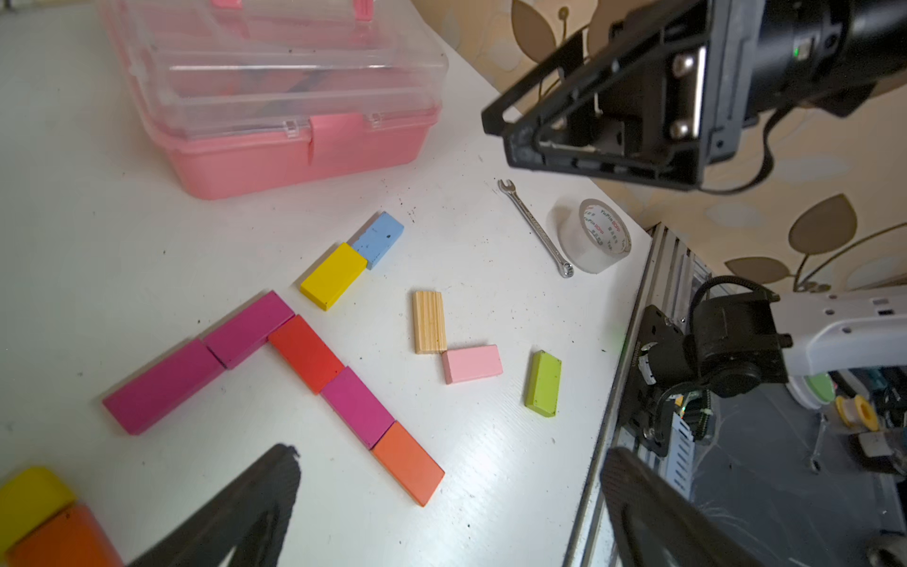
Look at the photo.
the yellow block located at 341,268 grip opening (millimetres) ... 31
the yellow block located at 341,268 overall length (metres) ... 0.060
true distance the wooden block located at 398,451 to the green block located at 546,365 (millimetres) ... 179
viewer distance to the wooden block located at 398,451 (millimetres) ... 259
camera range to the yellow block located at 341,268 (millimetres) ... 302
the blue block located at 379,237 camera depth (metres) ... 0.331
